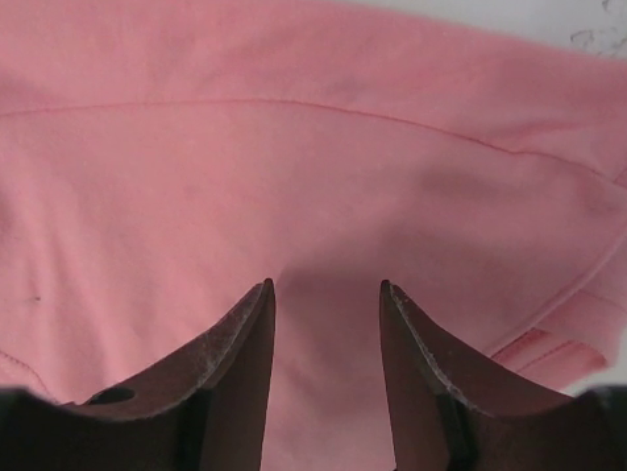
* **which farther pixel (x=223, y=383) vs pixel (x=366, y=184):** Pixel (x=366, y=184).
* **which farther pixel (x=540, y=210) vs pixel (x=152, y=350):** Pixel (x=152, y=350).
* **pixel (x=157, y=147) depth estimate:** 16.3 cm.
* **true distance pixel (x=240, y=152) to pixel (x=540, y=210):** 9.3 cm.
* **depth of pixel (x=102, y=244):** 17.1 cm.
* **pixel (x=240, y=152) observed depth:** 15.9 cm.
